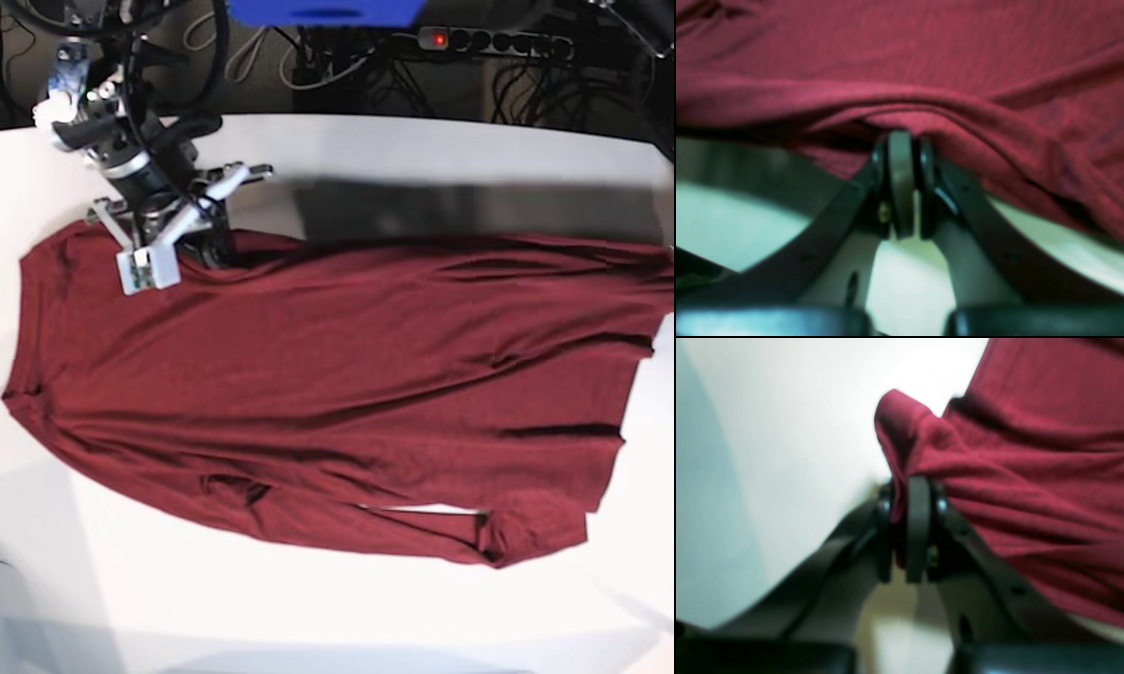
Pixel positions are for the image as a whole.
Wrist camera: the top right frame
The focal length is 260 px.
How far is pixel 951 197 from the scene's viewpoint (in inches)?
3.13

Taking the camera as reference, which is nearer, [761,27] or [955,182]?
[955,182]

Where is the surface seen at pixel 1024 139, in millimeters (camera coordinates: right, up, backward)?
(75, 17, -151)

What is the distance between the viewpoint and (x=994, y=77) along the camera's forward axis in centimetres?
17.9

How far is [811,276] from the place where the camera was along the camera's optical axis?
5.2 cm

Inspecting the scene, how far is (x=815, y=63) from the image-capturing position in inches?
8.59

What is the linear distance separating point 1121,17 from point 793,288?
0.243 metres

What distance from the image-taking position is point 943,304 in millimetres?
175

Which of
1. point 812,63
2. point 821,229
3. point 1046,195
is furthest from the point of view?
point 812,63

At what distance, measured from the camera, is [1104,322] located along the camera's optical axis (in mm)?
36

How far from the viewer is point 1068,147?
15.0 cm

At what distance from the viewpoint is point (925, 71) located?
0.201 meters

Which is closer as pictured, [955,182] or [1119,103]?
[955,182]

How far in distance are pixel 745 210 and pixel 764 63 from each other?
0.129 m

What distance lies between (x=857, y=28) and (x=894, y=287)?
0.702ft

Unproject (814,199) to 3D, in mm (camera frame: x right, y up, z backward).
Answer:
(-70, -26, -214)

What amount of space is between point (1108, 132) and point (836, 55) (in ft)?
0.683
